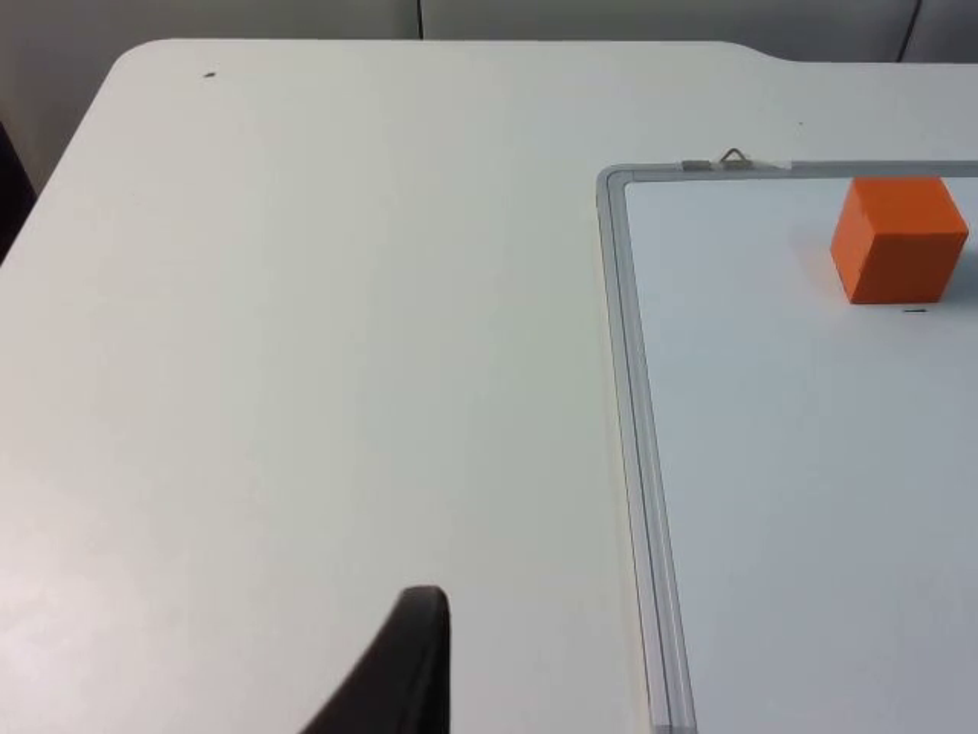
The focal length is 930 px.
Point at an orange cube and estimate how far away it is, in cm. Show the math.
Position in the image: (902, 233)
Endpoints: (900, 178), (900, 302)
Size in the image = 302 − 178 = 124 px
Actual size ≈ 6.8 cm
Distance = focal length × actual size / size in the image = 930 × 6.8 / 124 = 51.0 cm
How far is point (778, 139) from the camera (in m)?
0.65
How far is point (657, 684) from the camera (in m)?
0.39
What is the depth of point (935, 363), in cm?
50.2
